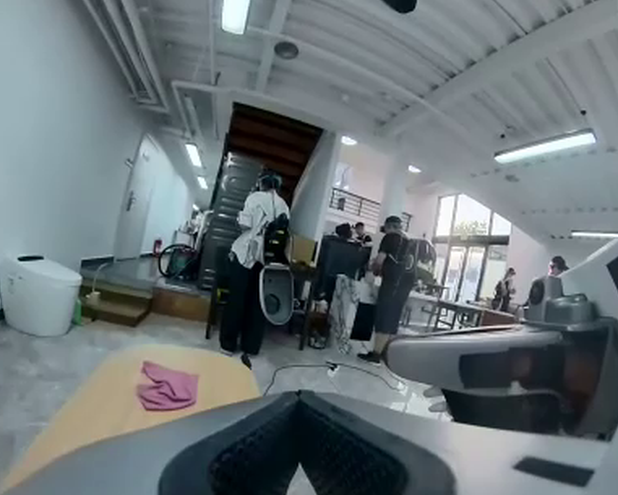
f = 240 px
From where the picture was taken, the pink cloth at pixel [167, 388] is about 1.7 feet away.
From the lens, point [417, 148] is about 10.6 feet away.
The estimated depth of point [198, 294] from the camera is 7.8 feet.
